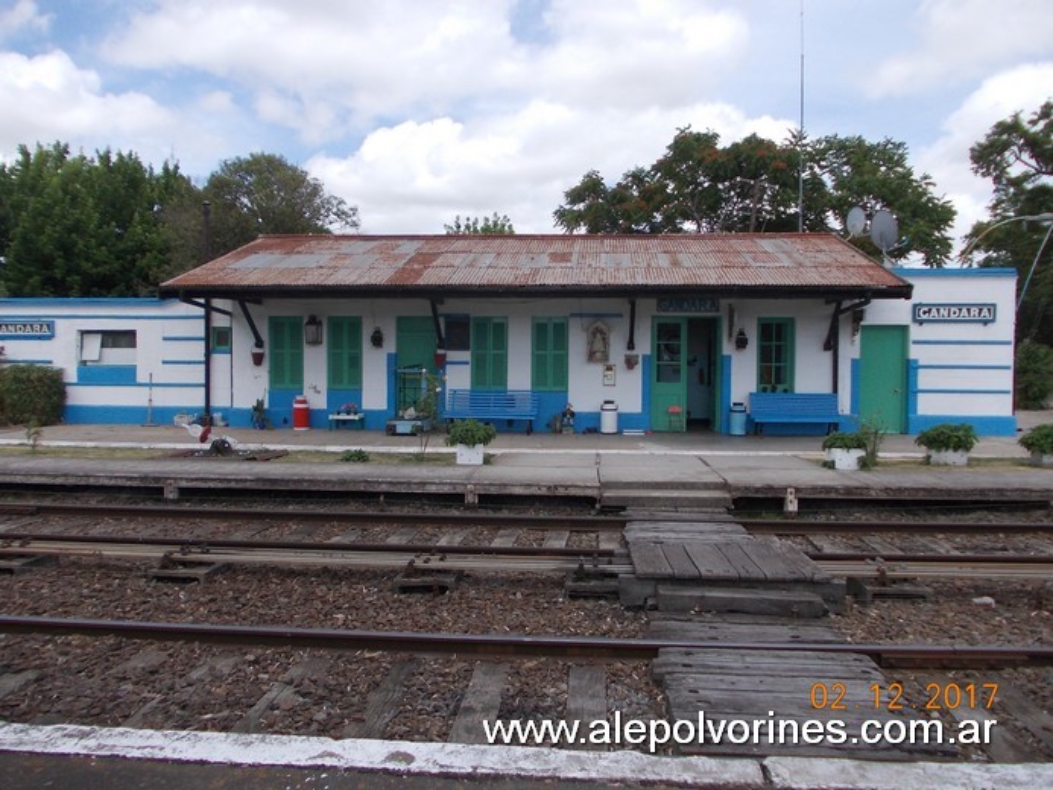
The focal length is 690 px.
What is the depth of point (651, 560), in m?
5.668
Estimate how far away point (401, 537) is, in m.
7.672
